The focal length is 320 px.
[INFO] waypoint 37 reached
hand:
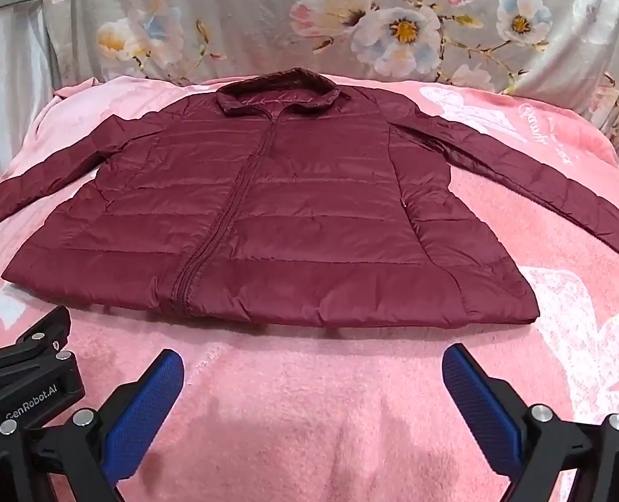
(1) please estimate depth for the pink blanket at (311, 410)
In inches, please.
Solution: It's about 7 in away.
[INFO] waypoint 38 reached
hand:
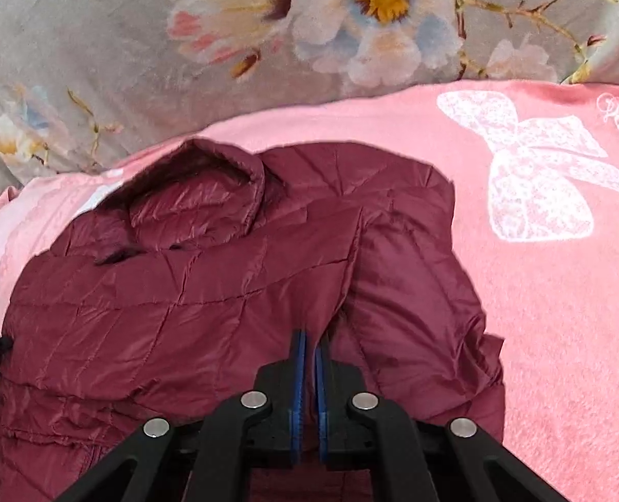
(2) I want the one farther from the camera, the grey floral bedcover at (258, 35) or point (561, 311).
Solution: Farther: the grey floral bedcover at (258, 35)
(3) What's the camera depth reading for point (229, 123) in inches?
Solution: 17 in.
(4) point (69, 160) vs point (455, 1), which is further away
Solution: Point (69, 160) is the farther one.
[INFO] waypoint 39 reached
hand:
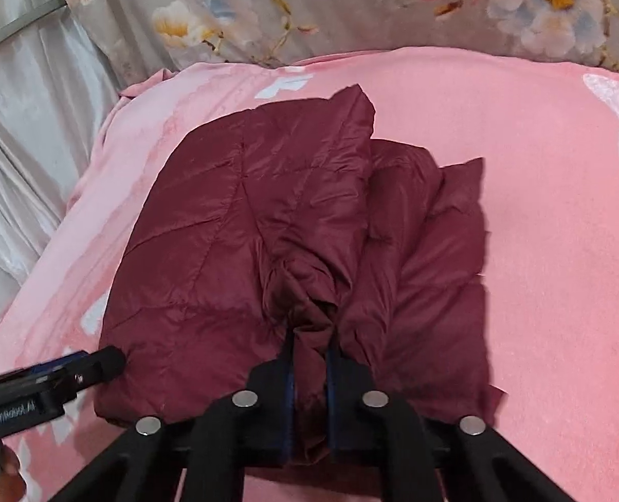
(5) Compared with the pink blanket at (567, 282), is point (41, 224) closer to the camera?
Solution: no
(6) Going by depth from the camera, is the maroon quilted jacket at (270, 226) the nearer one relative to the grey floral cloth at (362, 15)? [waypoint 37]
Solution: yes
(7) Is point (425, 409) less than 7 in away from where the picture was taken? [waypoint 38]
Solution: yes
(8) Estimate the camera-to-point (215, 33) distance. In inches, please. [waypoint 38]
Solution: 12 in from the camera.
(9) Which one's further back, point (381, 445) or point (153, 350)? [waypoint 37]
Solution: That's point (153, 350).
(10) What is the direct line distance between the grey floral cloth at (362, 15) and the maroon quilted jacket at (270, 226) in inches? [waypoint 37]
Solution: Just about 23 in.
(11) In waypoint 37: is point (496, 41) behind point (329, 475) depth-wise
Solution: yes
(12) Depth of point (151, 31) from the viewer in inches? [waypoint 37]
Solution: I'd estimate 23 in.
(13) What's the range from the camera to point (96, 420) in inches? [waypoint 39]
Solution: The camera is 8 in from point (96, 420).
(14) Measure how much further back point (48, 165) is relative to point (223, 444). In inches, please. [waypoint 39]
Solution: It's 17 in farther away.
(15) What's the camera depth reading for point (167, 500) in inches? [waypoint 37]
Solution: Somewhere near 5 in.
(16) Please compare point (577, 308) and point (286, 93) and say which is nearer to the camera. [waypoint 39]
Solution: Point (577, 308) is nearer.
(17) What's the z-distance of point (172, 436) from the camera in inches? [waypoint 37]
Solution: The camera is 6 in from point (172, 436).
